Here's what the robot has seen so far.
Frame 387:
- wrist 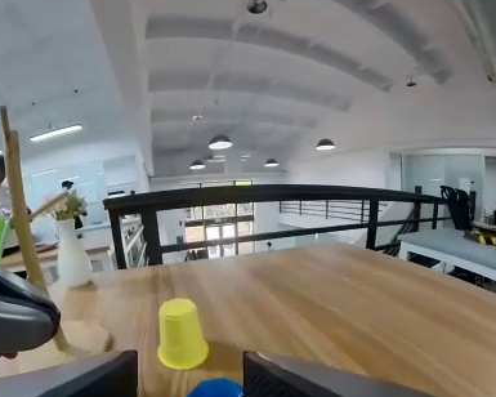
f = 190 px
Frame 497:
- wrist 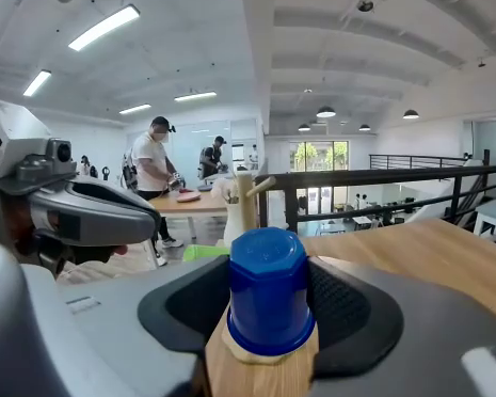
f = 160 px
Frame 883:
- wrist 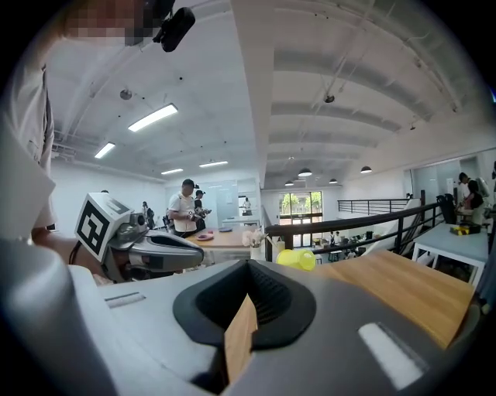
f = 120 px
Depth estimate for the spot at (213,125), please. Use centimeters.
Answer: about 334.2 cm
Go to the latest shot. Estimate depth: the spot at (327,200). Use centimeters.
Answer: about 675.1 cm
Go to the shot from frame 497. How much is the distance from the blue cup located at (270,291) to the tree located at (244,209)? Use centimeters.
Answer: about 15.4 cm
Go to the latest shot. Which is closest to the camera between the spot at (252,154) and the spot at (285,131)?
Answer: the spot at (285,131)
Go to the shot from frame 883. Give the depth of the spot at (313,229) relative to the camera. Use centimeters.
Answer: about 82.9 cm
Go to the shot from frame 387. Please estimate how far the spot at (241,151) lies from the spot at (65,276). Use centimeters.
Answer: about 771.8 cm
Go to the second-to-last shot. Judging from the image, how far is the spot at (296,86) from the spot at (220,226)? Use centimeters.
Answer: about 494.3 cm
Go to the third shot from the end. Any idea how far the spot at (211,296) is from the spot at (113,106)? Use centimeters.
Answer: about 530.0 cm
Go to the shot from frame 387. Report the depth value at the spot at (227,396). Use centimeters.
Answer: about 8.9 cm
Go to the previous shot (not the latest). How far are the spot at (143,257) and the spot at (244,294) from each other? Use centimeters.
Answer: about 246.0 cm
